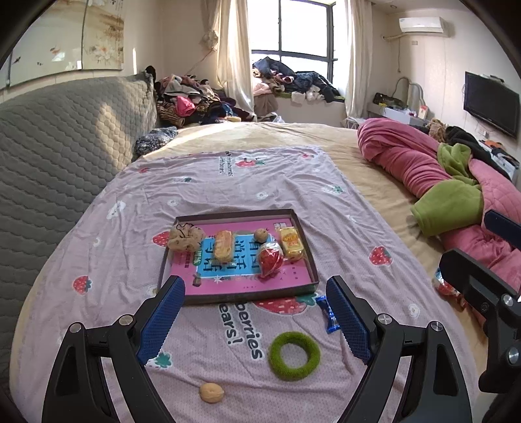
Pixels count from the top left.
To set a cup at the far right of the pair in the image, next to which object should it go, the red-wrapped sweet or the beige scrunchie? the red-wrapped sweet
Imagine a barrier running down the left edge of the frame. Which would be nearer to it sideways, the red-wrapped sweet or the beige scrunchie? the beige scrunchie
